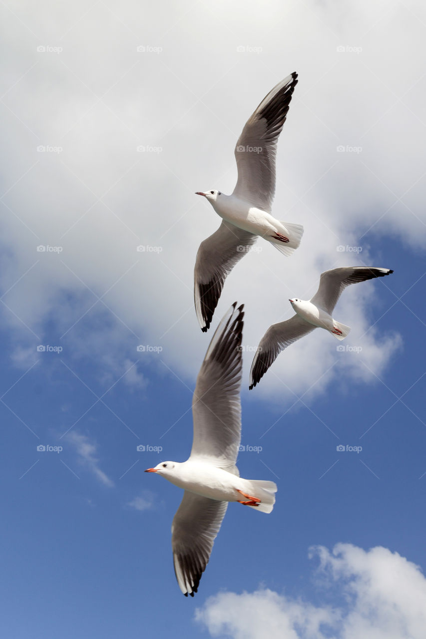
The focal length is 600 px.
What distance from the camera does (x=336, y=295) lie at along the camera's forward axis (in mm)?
10828

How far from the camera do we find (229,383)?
6961 millimetres

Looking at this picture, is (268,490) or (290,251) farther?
(290,251)

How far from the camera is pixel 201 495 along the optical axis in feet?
24.2

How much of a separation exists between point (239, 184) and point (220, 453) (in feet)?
14.7

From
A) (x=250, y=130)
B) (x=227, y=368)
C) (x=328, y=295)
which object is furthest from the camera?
(x=328, y=295)

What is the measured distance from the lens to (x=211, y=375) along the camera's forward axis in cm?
696

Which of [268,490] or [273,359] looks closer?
[268,490]

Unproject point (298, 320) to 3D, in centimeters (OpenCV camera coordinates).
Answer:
(161, 2, 1129)

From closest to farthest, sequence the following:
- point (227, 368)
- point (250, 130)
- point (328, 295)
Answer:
point (227, 368)
point (250, 130)
point (328, 295)

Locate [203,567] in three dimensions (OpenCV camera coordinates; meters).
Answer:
(-0.13, 3.23, 7.78)

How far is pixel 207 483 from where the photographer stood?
7043 mm

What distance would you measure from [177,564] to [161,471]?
155 cm

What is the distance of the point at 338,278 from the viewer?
10594 mm

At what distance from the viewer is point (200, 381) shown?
6957mm

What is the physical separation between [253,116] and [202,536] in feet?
19.8

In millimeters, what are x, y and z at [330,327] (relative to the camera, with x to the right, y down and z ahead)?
(2119, 148, 10766)

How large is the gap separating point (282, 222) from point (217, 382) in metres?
3.65

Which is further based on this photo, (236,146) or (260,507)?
(236,146)

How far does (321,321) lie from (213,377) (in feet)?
14.0

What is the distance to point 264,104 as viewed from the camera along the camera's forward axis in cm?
899

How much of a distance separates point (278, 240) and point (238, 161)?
1.40 m

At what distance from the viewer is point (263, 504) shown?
23.2 feet
